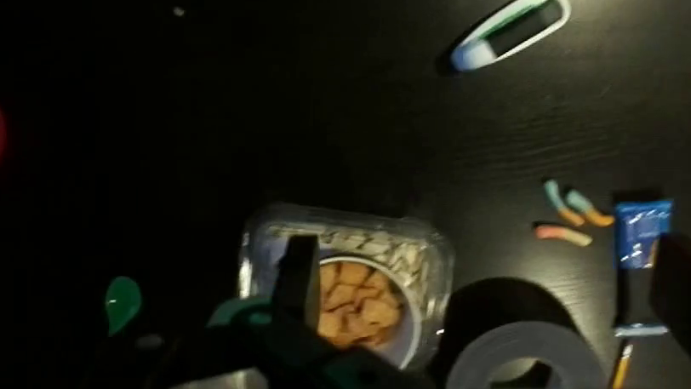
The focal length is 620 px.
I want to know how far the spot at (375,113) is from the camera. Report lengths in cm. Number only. 57.1
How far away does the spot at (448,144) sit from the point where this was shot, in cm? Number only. 57.5
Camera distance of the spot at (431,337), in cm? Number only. 56.3
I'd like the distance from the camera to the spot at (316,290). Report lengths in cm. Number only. 14.4
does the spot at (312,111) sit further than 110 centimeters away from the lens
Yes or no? no
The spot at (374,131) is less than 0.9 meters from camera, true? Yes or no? yes
